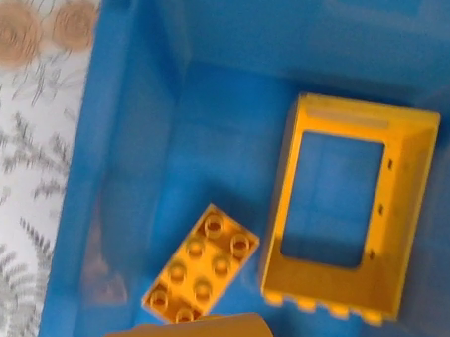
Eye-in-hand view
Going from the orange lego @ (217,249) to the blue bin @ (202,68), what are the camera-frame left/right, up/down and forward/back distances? 7 millimetres left / 98 millimetres up / 14 millimetres forward
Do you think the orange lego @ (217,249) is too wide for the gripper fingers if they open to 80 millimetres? no
